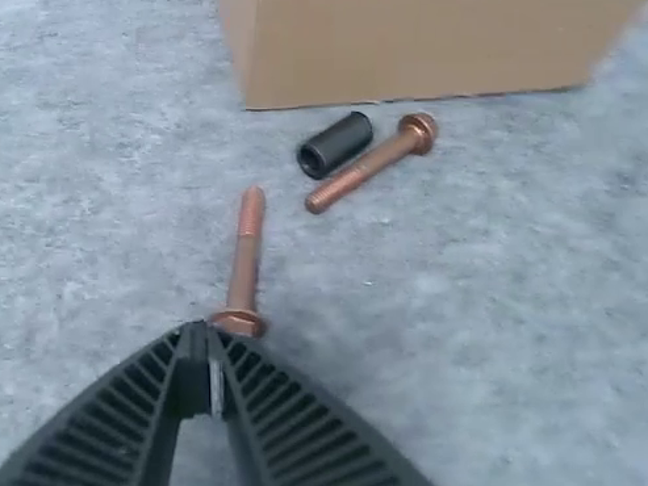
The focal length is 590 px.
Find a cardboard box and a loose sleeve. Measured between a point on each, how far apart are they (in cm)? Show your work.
Cardboard box: pixel (417, 33), depth ≈ 26.5 cm
Loose sleeve: pixel (334, 143), depth ≈ 25.8 cm
Offset in the image plane ≈ 6.3 cm
Depth offset = 26.5 − 25.8 = 0.7 cm
Total distance = √(offset in the image plane² + depth offset²) = √(6.3² + 0.7²) = 6.3 cm
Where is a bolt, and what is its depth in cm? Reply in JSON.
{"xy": [246, 258], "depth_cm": 22.6}
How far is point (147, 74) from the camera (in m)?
0.297
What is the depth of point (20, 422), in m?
0.194
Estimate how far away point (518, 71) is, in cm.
29.9
